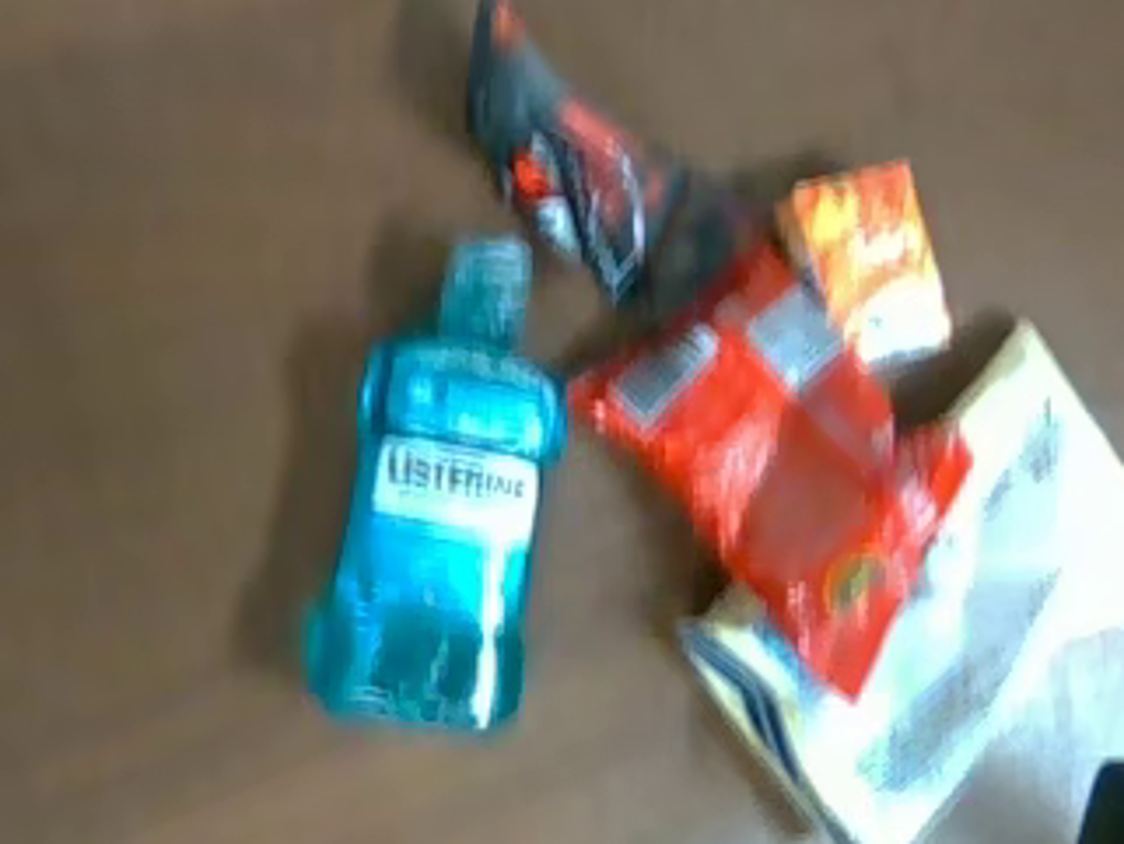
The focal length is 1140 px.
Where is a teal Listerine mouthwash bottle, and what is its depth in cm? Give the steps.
Position in the image: (421, 614)
Endpoints: (402, 719), (485, 239)
Apparent span = sqrt((485 - 402)^2 + (719 - 239)^2) = 487 px
Physical span: about 17.4 cm
Distance from the camera = focal length * physical span / apparent span = 1140 * 17.4 / 487 = 40.7 cm
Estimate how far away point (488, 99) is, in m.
0.422
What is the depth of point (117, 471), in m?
0.406
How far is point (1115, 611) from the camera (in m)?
0.516
